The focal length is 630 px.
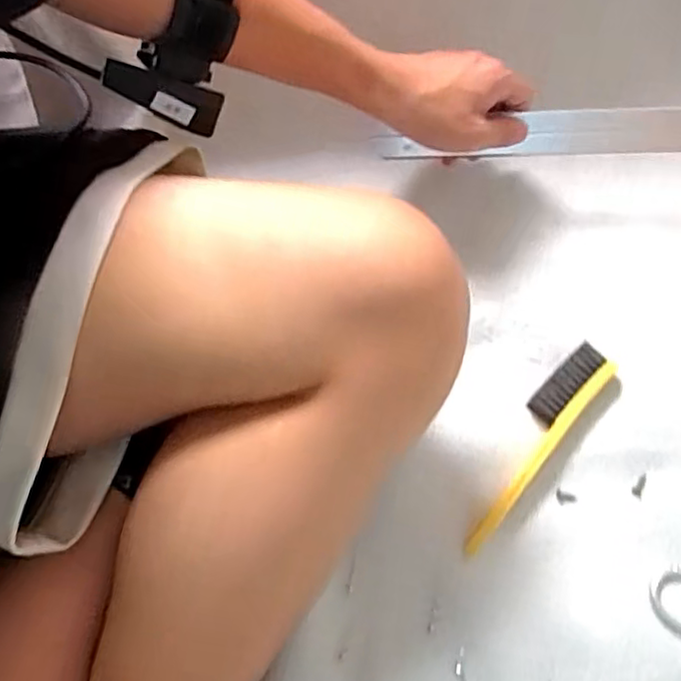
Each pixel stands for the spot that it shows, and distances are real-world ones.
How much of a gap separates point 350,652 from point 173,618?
0.123 meters

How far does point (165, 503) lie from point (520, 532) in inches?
9.22

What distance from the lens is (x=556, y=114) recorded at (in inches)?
17.74

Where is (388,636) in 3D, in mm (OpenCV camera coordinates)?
(30, 185, 408)

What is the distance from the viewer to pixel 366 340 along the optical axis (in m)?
0.302

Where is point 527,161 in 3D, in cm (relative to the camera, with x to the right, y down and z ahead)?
(15.1, -14.4, 50.0)

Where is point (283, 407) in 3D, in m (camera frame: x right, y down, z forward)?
(-0.029, 0.033, 0.319)

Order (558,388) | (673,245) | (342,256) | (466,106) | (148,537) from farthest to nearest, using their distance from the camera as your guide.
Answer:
1. (673,245)
2. (558,388)
3. (466,106)
4. (148,537)
5. (342,256)

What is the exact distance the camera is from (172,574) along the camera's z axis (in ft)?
1.119

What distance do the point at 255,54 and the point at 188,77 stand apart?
0.043 m

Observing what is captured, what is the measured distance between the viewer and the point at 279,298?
0.991 ft

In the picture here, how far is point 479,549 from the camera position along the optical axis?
0.420 meters

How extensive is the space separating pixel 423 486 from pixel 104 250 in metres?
0.252

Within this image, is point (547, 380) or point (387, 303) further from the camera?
point (547, 380)

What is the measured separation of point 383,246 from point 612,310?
26.8 centimetres

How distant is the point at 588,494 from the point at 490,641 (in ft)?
0.388

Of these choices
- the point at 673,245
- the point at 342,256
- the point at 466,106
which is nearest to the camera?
the point at 342,256

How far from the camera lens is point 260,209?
32.3 cm

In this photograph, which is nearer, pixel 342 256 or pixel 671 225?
pixel 342 256

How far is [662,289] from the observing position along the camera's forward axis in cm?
48.8

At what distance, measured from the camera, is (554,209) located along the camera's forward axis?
0.502 meters

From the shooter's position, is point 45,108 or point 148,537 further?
point 45,108

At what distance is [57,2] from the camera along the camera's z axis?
0.328 metres
